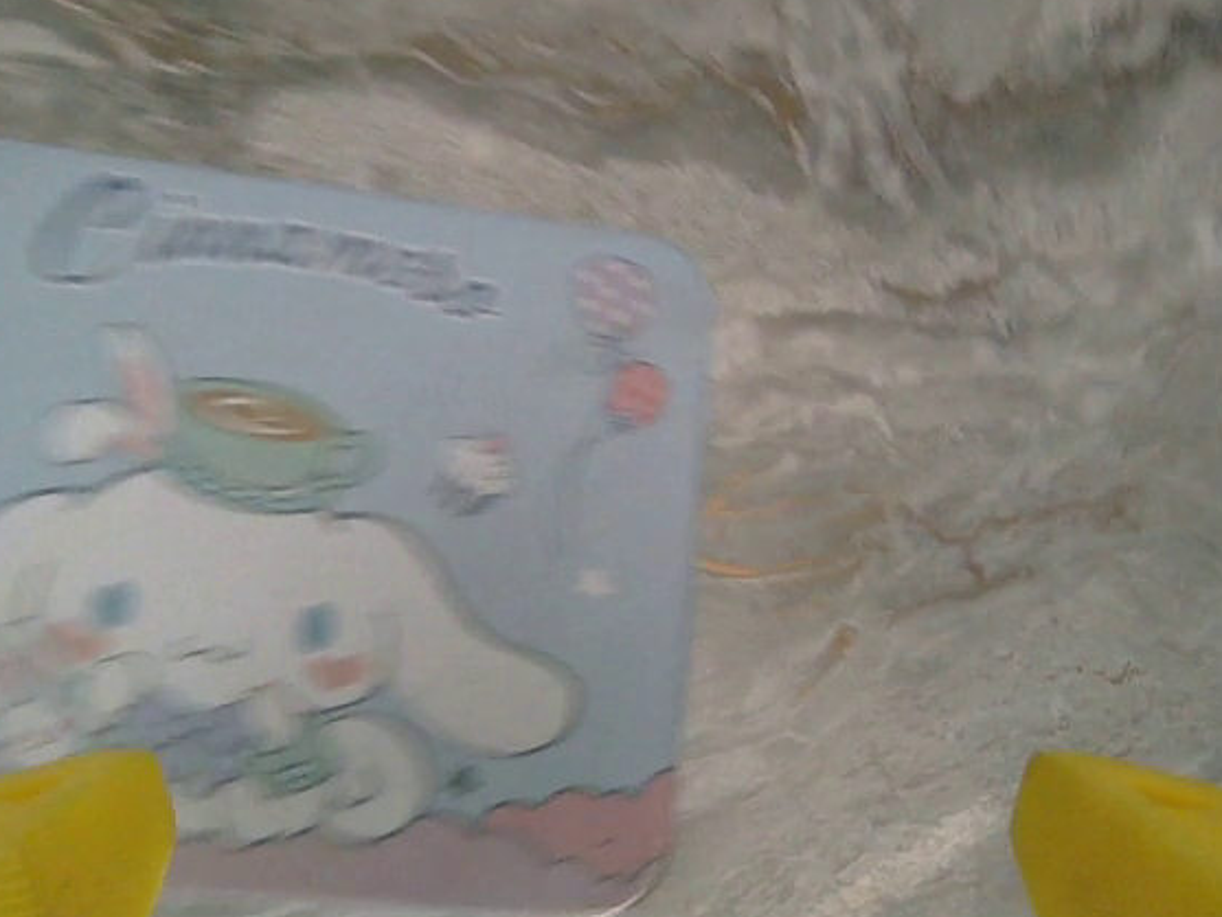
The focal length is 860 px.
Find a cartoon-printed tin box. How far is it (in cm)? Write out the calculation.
Pixel: (290, 488)
Edge pixels: (232, 887), (294, 185)
Size in the image = √((294 - 232)² + (887 - 185)²) = 705 px
Physical size ≈ 12.6 cm
Depth = focal length × physical size / size in the image = 860 × 12.6 / 705 = 15.4 cm
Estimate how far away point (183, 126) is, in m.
0.241
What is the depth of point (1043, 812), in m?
0.088
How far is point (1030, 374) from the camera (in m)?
0.262
